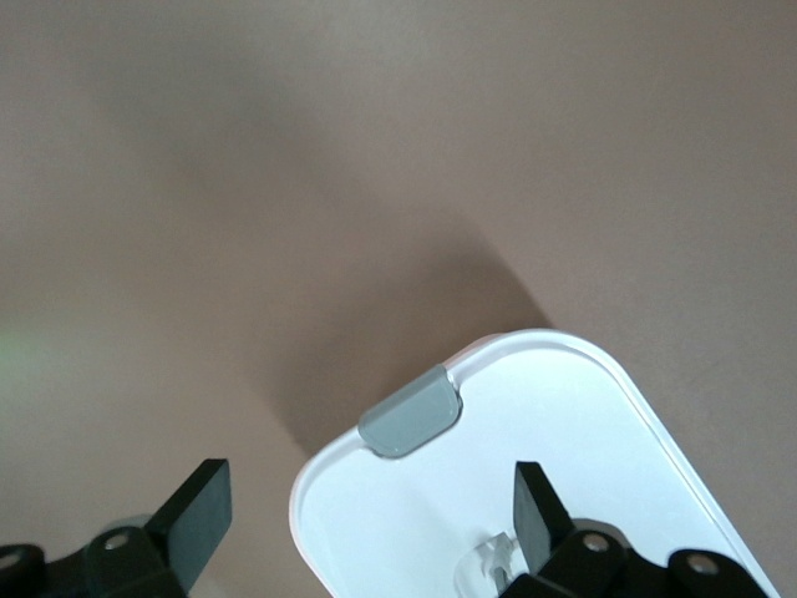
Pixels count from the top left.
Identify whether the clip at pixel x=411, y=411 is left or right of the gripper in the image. It's right for the clip at pixel x=411, y=411.
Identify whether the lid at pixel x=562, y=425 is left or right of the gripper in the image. It's right for the lid at pixel x=562, y=425.
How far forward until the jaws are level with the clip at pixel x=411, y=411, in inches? 5 in in the pointing direction.
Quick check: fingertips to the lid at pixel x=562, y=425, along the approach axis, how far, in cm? It's 12 cm.
